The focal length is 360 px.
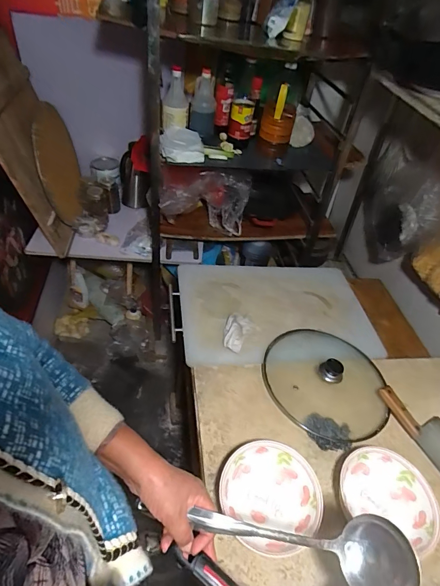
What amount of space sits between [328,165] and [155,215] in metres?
0.621

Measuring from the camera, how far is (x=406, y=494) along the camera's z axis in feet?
2.174

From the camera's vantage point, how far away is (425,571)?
601mm

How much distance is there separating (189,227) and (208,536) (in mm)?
1097

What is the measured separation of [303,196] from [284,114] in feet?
1.938

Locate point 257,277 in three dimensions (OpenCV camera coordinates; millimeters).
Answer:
(111, -45, 1051)

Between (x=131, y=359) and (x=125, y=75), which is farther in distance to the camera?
(x=131, y=359)

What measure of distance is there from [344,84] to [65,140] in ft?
3.549

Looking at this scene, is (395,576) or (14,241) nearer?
(395,576)

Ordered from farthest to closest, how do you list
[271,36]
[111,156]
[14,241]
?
[111,156], [14,241], [271,36]

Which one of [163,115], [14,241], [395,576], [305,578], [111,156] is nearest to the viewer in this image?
[395,576]

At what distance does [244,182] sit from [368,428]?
0.972 meters

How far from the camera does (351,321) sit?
3.227ft

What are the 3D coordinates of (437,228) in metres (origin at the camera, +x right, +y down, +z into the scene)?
(0.660, -0.196, 1.077)

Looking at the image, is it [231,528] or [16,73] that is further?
[16,73]

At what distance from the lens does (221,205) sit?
1378mm

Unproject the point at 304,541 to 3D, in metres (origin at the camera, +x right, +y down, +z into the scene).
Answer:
(0.106, 0.311, 0.445)

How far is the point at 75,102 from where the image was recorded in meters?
1.500

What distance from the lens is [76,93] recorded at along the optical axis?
4.834 feet

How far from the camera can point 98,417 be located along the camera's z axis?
0.452 m

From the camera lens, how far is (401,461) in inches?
26.37

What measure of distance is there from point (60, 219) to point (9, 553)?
1.344m

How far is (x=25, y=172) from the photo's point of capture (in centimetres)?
118.3
